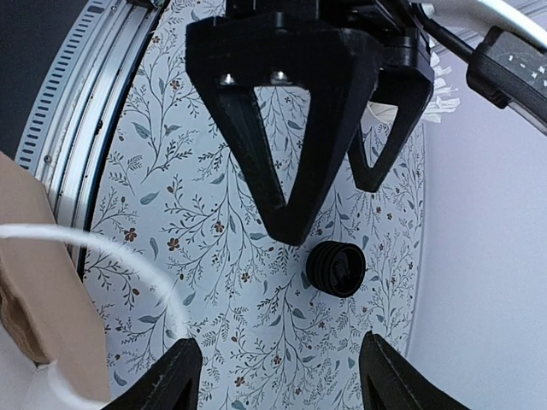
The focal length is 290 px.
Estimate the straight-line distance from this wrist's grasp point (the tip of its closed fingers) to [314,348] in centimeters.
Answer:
45.8

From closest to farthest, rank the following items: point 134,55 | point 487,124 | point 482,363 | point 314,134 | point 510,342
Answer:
1. point 314,134
2. point 134,55
3. point 510,342
4. point 482,363
5. point 487,124

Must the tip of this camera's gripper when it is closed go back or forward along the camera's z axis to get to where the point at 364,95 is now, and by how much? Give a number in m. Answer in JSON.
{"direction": "back", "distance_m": 0.020}

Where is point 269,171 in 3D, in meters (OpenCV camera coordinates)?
(-0.002, -0.012, 0.107)

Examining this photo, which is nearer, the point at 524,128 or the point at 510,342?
the point at 510,342

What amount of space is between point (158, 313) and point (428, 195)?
69.4 centimetres

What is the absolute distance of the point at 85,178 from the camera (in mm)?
339

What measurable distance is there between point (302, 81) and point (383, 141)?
62.1 cm

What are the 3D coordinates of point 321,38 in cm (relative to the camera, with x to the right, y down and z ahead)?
(1.2, -4.1, 6.4)

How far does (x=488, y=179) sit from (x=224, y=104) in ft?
2.31

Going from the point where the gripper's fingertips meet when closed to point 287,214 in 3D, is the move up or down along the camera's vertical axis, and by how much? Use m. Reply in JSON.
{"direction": "up", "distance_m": 0.048}

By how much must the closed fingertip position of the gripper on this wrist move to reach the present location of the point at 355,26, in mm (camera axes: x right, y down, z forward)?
(33, -128, 13)

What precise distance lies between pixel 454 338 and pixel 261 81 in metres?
0.72

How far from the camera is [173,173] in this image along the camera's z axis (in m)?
0.40

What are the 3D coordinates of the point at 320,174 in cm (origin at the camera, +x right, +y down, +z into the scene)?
(1.4, -0.9, 8.8)

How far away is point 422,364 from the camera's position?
0.59 metres

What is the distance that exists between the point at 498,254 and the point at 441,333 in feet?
0.77

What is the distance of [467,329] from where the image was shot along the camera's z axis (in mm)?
523

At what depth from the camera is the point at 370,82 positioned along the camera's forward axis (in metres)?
0.07

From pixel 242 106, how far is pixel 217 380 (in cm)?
44.2

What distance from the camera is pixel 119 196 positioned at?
361 mm

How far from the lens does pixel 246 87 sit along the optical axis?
98 mm

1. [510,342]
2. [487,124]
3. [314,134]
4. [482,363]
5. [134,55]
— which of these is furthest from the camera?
[487,124]

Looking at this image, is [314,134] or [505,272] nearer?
[314,134]

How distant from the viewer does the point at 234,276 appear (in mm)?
433

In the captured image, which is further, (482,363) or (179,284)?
(482,363)

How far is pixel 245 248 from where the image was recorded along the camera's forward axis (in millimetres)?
446
